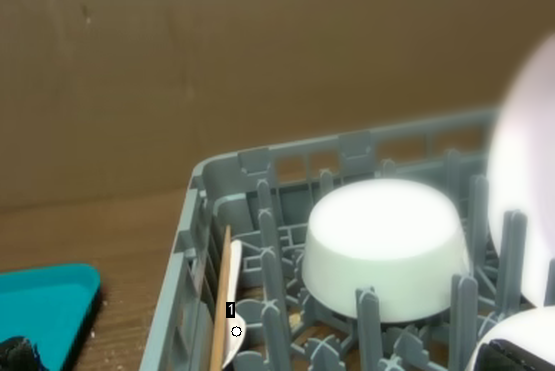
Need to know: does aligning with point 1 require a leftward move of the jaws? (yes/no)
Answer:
yes
